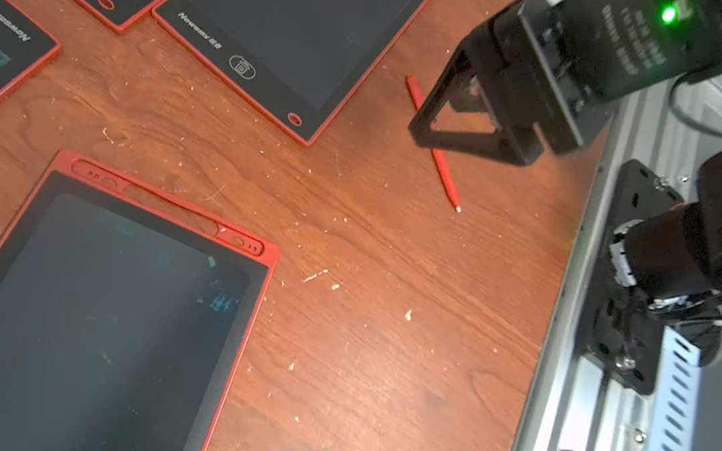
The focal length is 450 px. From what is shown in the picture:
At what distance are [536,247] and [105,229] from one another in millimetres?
310

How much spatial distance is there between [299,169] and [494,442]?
0.215 meters

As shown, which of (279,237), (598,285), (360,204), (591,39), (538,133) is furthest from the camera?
(598,285)

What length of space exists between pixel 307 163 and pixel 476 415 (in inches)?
7.72

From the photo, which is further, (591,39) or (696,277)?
(696,277)

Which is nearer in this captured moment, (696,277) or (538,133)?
(538,133)

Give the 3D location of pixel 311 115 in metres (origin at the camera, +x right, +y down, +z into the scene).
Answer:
(-0.037, -0.075, 0.321)

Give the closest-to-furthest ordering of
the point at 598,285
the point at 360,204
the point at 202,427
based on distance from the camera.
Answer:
the point at 202,427, the point at 360,204, the point at 598,285

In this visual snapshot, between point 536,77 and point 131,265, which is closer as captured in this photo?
point 536,77

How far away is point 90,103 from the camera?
0.876 feet

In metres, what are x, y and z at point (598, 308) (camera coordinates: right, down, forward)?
(0.183, 0.060, 0.362)

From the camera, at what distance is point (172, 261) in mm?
258

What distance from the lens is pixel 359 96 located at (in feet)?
1.128

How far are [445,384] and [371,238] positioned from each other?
103 mm

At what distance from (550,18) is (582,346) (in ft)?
0.788

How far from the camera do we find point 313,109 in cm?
32.2

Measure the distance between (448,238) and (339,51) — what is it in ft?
0.523

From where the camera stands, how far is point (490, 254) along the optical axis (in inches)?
13.75

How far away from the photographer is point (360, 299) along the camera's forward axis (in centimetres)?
29.9

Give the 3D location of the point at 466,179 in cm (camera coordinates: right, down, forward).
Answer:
(8.2, -3.4, 36.0)

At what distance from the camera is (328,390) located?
27.5cm

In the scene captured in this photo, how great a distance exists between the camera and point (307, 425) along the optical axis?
10.44 inches

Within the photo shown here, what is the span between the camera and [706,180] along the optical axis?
0.310 meters
